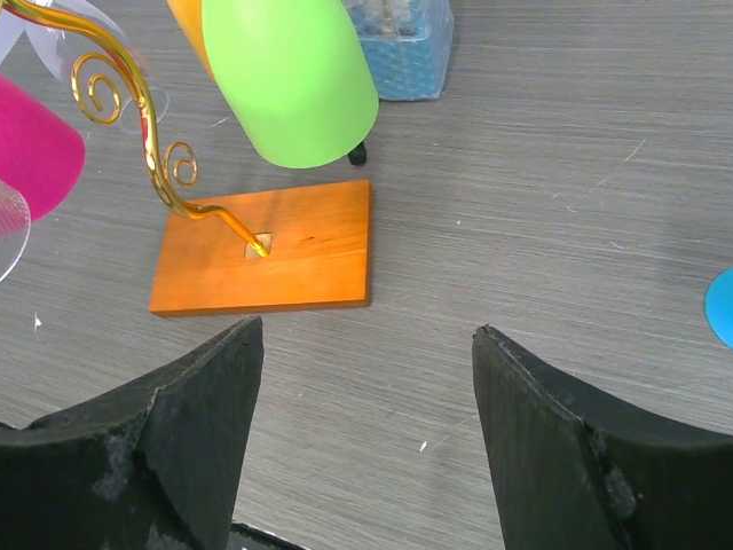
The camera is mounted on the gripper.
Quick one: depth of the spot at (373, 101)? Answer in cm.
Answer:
28.4
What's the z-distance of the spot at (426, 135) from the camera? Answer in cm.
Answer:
49.3
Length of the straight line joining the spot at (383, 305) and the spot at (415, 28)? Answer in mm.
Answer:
255
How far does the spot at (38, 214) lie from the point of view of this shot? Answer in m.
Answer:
0.315
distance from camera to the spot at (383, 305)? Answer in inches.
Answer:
17.0
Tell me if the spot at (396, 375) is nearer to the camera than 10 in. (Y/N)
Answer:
N
